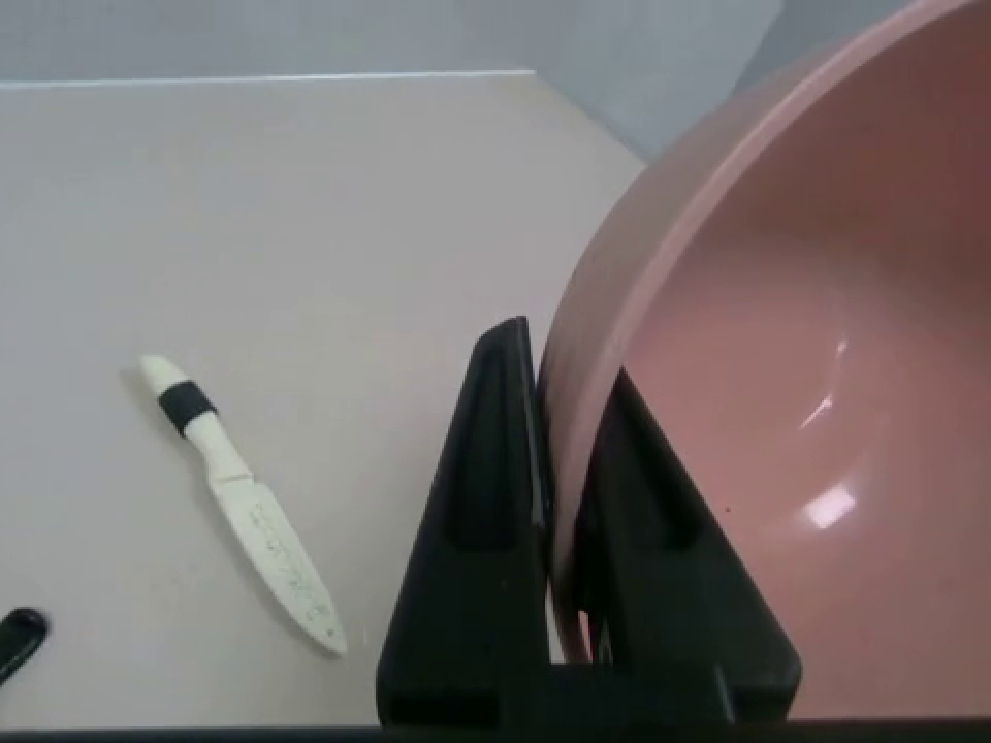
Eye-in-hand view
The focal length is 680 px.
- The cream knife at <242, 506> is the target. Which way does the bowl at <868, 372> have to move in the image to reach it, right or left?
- Left.
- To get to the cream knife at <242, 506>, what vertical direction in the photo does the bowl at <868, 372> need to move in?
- Down.
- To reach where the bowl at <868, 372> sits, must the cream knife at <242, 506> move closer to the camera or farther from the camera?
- Closer.
